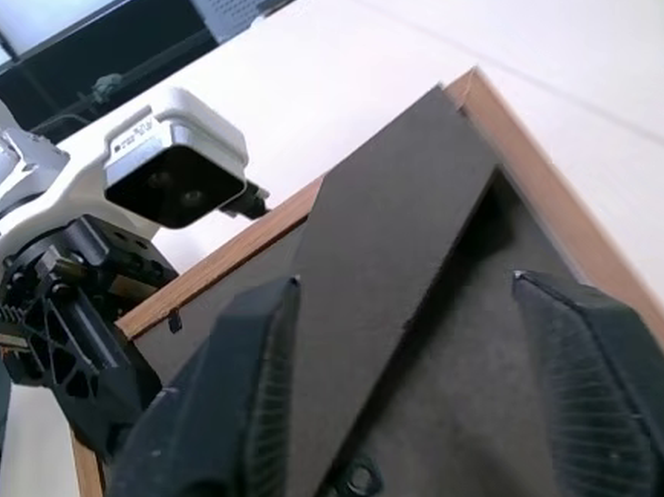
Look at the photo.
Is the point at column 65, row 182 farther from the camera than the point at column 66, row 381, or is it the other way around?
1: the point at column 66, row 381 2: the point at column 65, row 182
2: the point at column 65, row 182
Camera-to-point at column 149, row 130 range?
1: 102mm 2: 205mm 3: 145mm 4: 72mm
2: 205mm
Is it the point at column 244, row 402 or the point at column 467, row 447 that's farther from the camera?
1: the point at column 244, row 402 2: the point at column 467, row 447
2: the point at column 467, row 447
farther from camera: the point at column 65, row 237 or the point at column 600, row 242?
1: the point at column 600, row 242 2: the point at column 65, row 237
2: the point at column 65, row 237
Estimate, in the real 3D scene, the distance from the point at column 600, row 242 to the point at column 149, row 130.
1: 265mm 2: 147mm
2: 147mm
